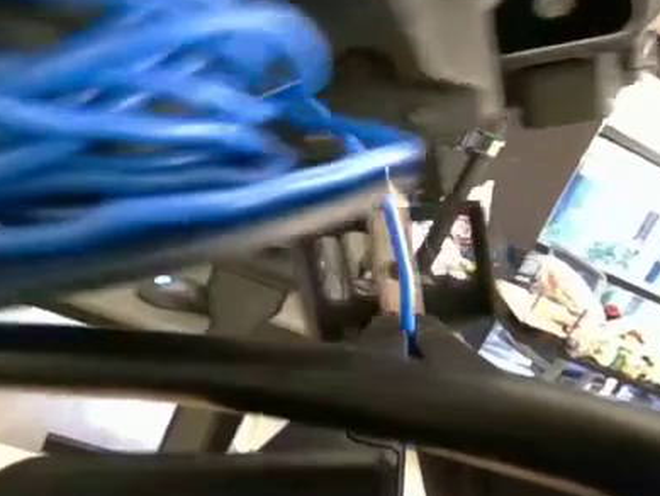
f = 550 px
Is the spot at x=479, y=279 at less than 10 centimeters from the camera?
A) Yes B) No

B

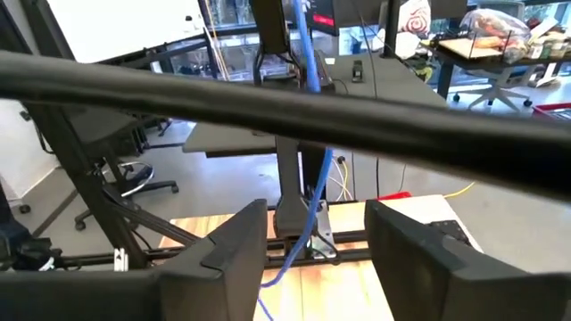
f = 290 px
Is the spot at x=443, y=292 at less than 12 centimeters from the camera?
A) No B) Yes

B

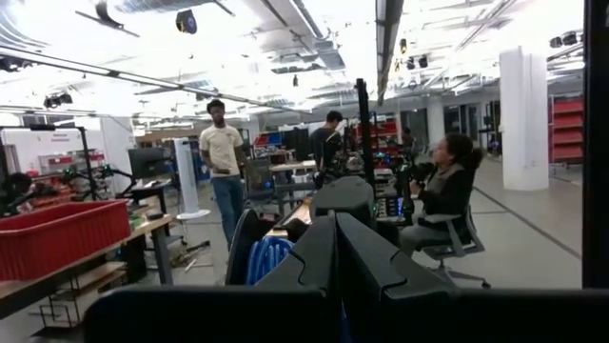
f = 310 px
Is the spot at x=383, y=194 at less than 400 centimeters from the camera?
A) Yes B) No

A

